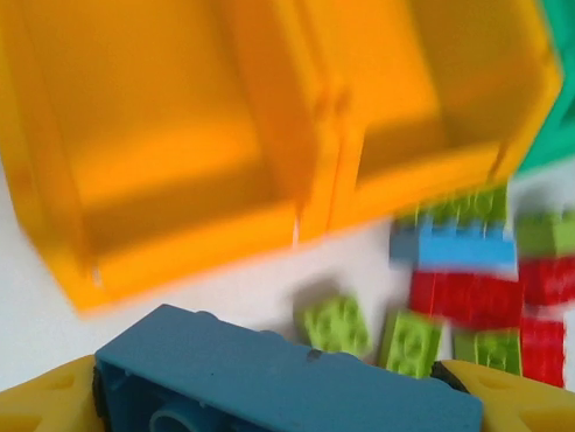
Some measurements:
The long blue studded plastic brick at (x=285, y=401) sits 69 mm from the camera.
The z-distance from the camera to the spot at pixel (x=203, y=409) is 73 mm.
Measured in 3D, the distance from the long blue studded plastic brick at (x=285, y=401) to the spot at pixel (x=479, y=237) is 220 mm.
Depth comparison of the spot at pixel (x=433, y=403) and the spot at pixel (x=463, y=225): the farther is the spot at pixel (x=463, y=225).
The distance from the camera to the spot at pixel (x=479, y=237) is 260 mm.
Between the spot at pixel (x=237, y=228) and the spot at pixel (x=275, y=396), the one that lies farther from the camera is the spot at pixel (x=237, y=228).
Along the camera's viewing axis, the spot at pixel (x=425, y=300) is 265 mm out.
